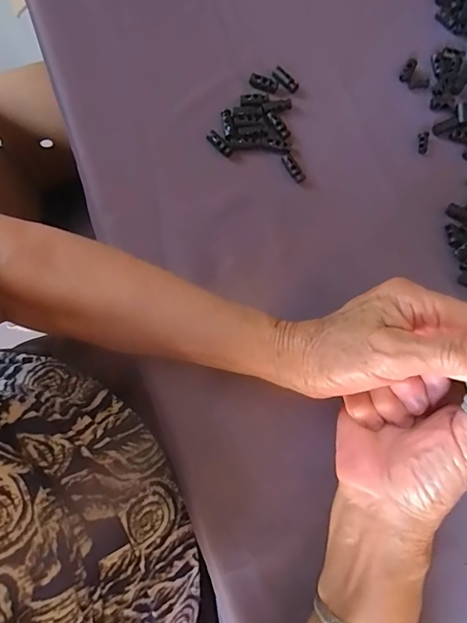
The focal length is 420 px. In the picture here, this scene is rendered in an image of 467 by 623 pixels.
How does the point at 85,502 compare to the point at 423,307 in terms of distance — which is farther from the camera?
the point at 85,502

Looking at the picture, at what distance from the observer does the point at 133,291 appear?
10.67 inches

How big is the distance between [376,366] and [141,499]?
193 millimetres

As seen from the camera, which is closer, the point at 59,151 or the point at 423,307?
the point at 423,307

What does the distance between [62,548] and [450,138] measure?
0.405 metres

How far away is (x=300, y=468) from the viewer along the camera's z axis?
0.287 meters

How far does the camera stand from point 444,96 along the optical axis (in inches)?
13.96

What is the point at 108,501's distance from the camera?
28.2cm

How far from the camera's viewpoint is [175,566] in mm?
304

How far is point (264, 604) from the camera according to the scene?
0.271 metres

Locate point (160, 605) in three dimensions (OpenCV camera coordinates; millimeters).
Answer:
(-49, 198, 283)

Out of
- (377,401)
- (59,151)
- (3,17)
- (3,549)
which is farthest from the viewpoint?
(3,17)

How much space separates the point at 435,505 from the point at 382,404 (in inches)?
2.31

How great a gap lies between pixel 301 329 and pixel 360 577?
14.1cm

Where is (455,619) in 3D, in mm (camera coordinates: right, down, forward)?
(150, 208, 285)

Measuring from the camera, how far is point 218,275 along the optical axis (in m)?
0.331

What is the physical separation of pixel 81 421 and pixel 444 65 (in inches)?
16.36

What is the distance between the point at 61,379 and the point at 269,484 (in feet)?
0.611

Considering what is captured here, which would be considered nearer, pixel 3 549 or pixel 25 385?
pixel 3 549

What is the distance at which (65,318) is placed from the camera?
27.3 centimetres

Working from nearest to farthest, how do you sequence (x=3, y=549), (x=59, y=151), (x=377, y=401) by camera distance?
(x=3, y=549), (x=377, y=401), (x=59, y=151)

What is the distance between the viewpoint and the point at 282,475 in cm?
28.9

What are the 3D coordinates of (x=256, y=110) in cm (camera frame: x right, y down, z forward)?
(1.9, -16.7, 35.0)
